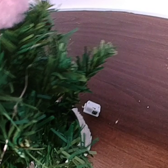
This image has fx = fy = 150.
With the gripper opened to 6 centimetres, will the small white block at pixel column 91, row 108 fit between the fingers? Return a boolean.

True

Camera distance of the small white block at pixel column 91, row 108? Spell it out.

Twenty-seven centimetres.

